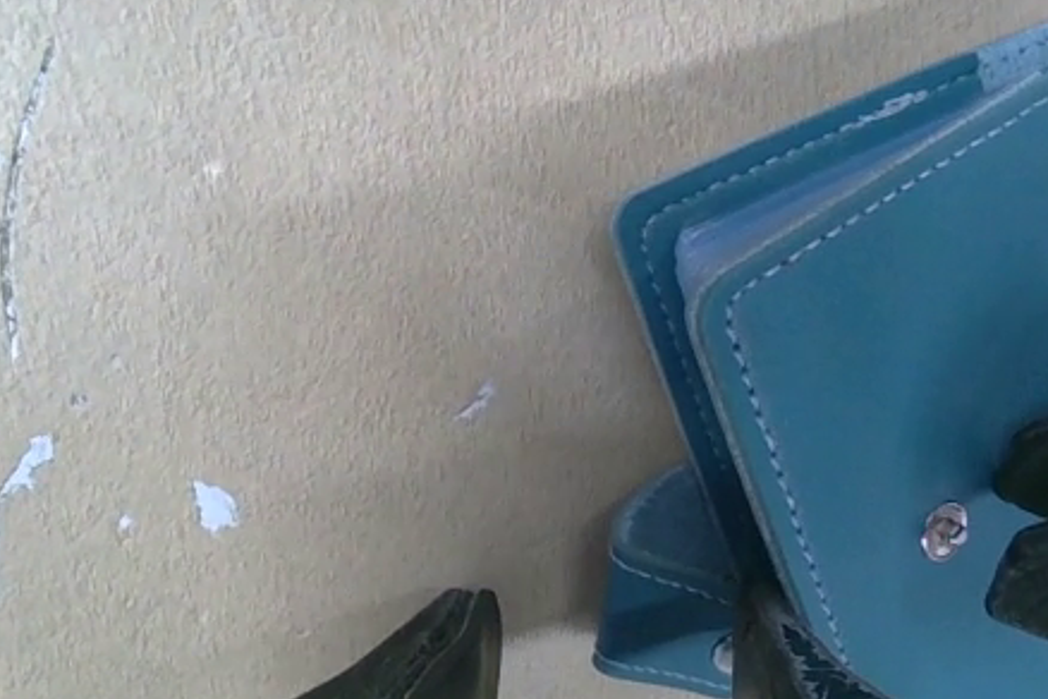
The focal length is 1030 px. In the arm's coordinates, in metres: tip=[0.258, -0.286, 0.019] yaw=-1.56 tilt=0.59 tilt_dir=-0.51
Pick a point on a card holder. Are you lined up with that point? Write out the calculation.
Card holder: pixel (886, 269)
Where the gripper would land: (599, 588)
Gap right in the picture ≈ 0.029 m
Gap up in the picture ≈ 0.051 m
Picture right, in the arm's axes = (cos(yaw), sin(yaw)) = (cos(-1.56), sin(-1.56)) = (0.011, -1.000)
Picture up, in the arm's axes = (-sin(yaw), cos(yaw)) = (1.000, 0.011)
Move = gap right × picture right + gap up × picture up = 0.029 × (0.011, -1.000) + 0.051 × (1.000, 0.011) = (0.051, -0.028) m
Goal = tip + move = (0.258, -0.286) + (0.051, -0.028) = (0.309, -0.314) m
Length of the move = √(0.051² + (-0.028)²) = 0.058 m
Lined up (within 0.02 m)? 0.058 ≥ 0.02, so no
